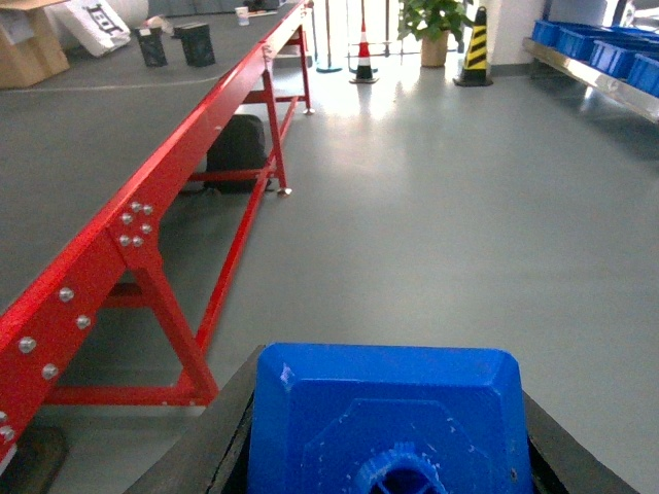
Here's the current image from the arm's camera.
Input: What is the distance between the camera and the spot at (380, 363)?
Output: 6.7 cm
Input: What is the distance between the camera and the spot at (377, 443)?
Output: 6.3 cm
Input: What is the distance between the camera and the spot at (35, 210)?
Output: 73.3 cm
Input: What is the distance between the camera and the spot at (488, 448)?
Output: 6.2 cm
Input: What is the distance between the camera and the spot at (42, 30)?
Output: 150.2 cm
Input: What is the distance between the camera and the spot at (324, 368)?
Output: 6.5 cm
